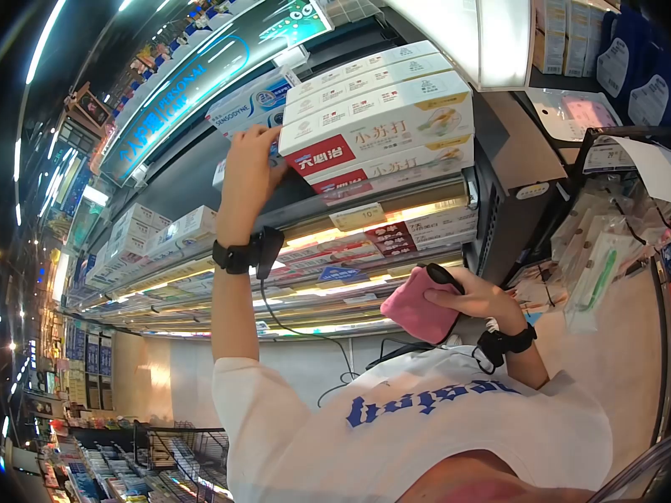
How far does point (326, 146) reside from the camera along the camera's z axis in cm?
23.5

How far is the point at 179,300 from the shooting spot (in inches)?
31.30

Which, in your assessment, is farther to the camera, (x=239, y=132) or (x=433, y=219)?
(x=433, y=219)

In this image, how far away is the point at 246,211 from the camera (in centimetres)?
28.1

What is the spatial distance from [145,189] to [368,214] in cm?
87.3

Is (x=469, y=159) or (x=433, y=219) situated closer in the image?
(x=469, y=159)

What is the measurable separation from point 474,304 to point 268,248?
28.8 centimetres

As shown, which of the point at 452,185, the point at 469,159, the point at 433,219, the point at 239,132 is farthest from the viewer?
the point at 433,219

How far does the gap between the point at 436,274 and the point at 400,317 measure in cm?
9.0

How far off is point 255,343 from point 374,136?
1.036 ft

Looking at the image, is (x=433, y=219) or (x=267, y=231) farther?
(x=433, y=219)

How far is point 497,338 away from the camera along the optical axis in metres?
0.338

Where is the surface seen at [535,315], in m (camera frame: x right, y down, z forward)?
(0.616, 0.193, 0.601)

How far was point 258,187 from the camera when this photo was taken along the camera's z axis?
0.949ft

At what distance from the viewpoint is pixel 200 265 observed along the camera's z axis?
1.467 feet

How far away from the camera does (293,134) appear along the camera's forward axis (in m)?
0.235

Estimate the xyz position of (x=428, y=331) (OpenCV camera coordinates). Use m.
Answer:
(0.142, 0.122, 0.361)

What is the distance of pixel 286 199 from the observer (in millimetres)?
364

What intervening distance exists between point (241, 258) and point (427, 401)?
30.0cm

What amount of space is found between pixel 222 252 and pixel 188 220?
0.500 ft

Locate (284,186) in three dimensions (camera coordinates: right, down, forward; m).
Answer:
(-0.080, -0.101, 0.387)

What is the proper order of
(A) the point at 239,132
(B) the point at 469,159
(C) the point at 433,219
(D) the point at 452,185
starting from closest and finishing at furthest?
(B) the point at 469,159 < (D) the point at 452,185 < (A) the point at 239,132 < (C) the point at 433,219

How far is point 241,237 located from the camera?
0.938ft
